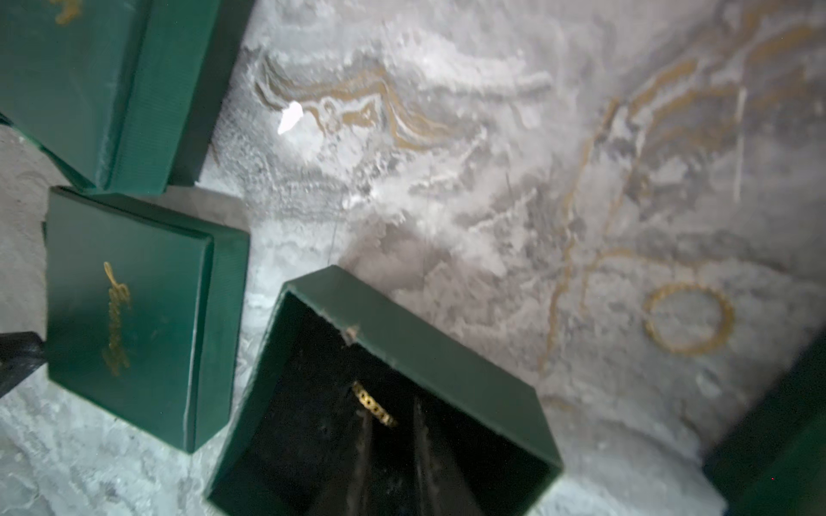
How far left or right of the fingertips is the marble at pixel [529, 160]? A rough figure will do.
right: 4 centimetres
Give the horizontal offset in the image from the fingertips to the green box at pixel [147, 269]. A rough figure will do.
left: 9 centimetres
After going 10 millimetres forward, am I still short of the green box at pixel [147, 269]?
yep
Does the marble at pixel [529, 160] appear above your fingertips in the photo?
yep
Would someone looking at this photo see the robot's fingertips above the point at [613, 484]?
yep
